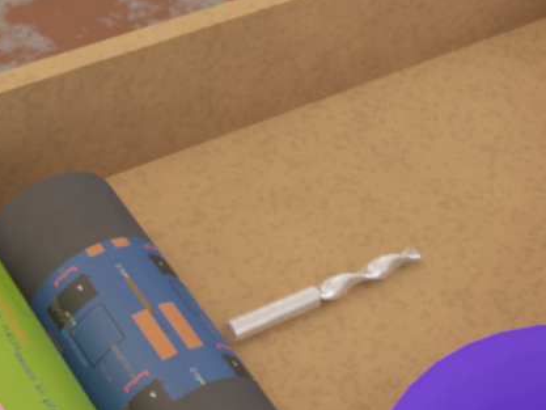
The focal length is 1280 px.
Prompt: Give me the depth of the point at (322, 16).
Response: 23.7 inches

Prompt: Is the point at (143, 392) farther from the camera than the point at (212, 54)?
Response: nope

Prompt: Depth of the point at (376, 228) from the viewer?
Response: 23.2 inches

